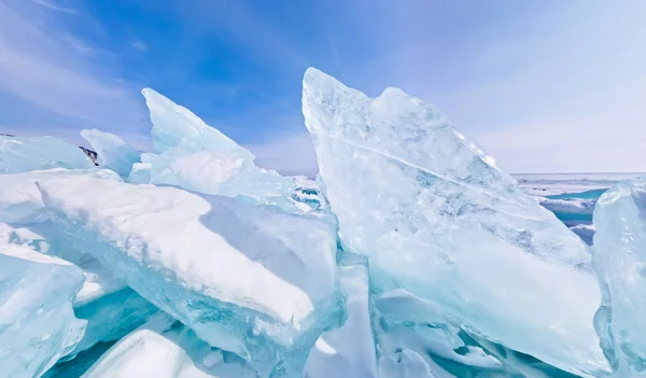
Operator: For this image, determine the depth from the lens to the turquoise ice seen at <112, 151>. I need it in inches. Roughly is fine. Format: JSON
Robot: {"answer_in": 114}
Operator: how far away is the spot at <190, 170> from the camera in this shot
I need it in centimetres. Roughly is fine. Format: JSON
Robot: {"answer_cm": 198}
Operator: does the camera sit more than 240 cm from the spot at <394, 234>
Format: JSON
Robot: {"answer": false}
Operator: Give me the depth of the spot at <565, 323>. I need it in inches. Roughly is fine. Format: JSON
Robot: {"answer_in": 53}
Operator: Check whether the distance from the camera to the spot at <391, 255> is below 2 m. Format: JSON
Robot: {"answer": true}
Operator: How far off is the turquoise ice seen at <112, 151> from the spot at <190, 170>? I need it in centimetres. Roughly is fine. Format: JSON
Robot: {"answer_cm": 141}
